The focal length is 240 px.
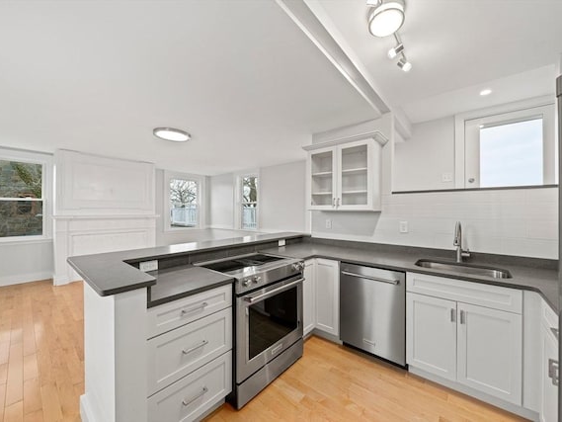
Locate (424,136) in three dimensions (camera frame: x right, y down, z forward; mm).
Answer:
(2005, -1032, 3224)

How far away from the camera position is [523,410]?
1.45 metres

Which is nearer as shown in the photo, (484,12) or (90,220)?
(484,12)

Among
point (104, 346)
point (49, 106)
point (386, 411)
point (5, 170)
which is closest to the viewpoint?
point (104, 346)

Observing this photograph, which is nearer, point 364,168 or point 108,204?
point 364,168

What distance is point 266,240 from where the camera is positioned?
263cm

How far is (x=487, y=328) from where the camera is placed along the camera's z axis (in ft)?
4.98

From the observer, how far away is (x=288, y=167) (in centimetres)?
524

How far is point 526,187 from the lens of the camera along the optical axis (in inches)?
72.4

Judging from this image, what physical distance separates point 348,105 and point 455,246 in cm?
169

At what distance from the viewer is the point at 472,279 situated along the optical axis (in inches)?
60.9

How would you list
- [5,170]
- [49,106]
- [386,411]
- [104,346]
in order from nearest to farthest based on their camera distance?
[104,346] < [386,411] < [49,106] < [5,170]

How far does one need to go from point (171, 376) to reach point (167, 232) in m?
5.59

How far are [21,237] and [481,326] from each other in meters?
6.63

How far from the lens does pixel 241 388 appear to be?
1.62 metres

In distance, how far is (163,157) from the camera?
4.86 m

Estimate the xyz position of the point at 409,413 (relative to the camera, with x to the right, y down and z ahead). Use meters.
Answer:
(0.85, 1.33, 1.53)

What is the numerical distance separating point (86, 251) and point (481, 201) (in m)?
5.98

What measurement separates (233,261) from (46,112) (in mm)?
2649

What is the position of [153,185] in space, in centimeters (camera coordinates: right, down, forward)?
(-279, -57, 548)

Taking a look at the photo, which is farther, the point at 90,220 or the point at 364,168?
the point at 90,220

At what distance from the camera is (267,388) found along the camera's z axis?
180cm

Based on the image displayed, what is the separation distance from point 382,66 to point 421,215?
4.73 ft
